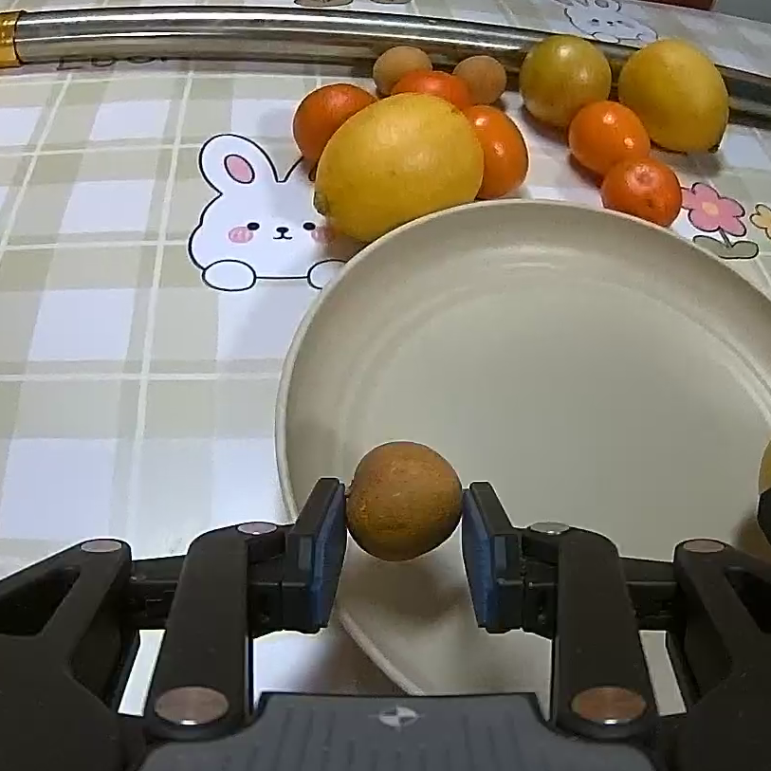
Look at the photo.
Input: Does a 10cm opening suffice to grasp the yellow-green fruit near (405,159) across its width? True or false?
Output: true
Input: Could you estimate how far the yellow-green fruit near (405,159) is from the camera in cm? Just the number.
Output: 23.1
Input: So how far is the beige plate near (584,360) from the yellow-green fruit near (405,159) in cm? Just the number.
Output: 9.0
